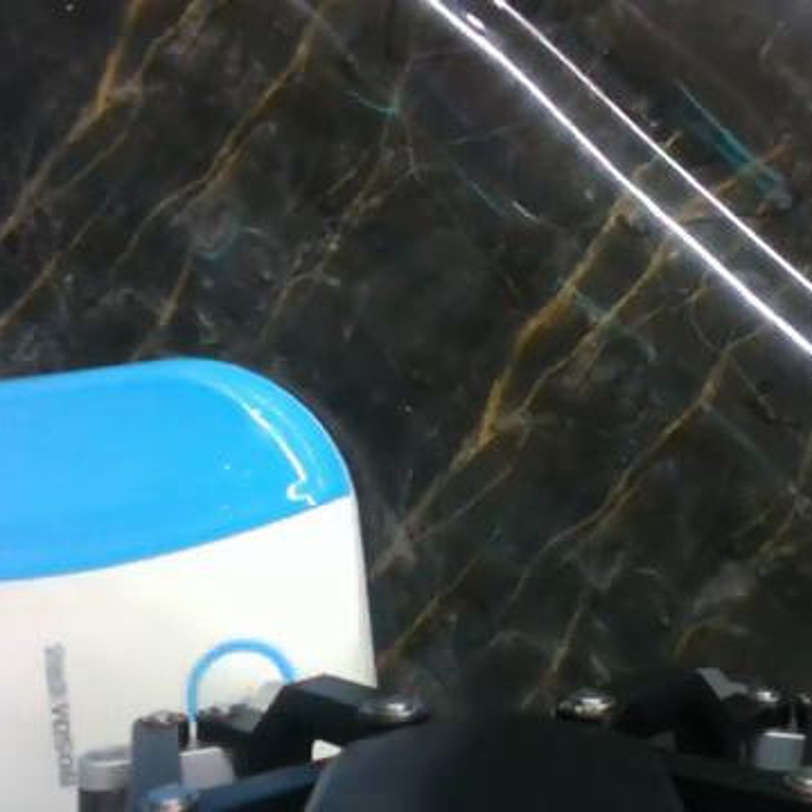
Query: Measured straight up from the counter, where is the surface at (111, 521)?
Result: Its height is 28 mm.
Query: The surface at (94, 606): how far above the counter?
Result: It's 32 mm up.
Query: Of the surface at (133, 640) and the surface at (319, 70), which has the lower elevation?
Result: The surface at (319, 70) is lower.
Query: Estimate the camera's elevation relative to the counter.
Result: It's 279 mm up.
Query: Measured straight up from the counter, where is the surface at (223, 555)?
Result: It's 27 mm up.
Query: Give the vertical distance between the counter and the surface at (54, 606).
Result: Its height is 33 mm.
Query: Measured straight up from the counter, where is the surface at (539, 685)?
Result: Its height is 0 mm.
